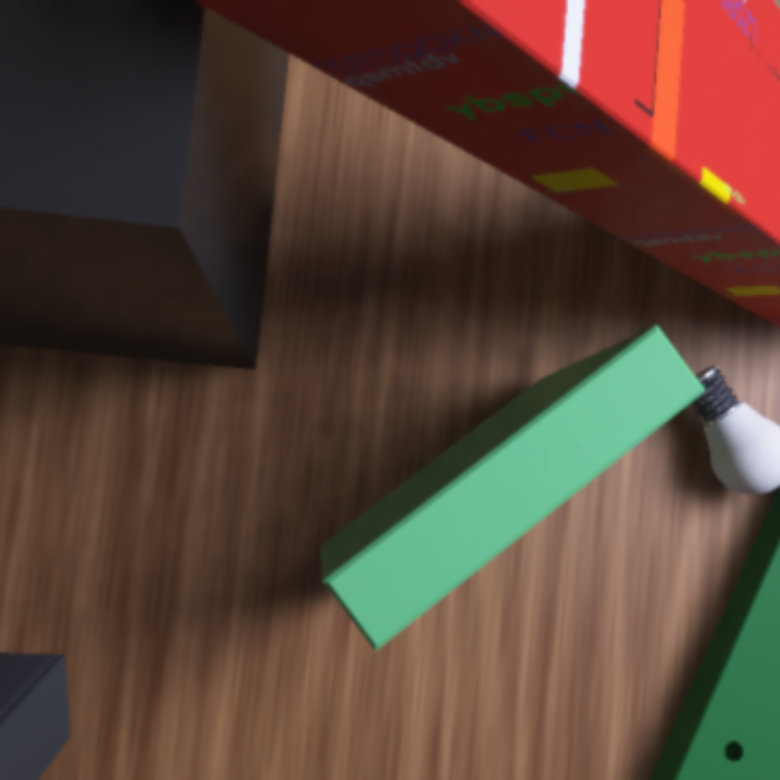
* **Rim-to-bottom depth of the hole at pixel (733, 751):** 0.2 in
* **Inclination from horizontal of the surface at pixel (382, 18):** 90 deg
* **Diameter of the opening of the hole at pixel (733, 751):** 0.2 in
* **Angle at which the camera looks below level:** 83 deg
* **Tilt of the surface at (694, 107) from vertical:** 44 deg
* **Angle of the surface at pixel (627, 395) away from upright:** 90 deg
